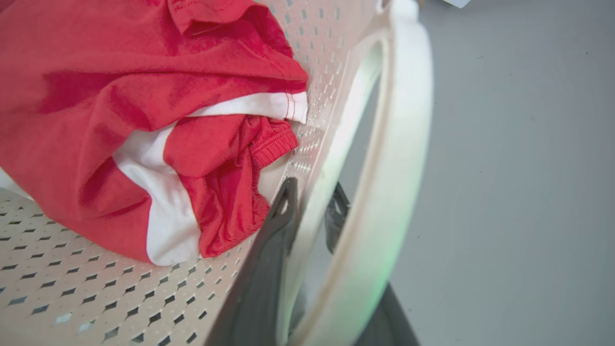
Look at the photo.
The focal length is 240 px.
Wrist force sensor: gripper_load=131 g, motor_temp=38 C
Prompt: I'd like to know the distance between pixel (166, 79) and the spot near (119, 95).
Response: Roughly 31 mm

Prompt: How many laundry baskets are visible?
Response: There is one laundry basket visible.

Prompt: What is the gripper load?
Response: The gripper load is 131 g.

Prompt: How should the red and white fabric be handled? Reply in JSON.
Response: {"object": "red and white fabric", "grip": "pinch a fold gently", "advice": "lift slowly so it does not snag on the basket"}

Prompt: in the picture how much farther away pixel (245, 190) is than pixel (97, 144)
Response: Roughly 60 mm

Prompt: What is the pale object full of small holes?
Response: It is a perforated plastic basket.

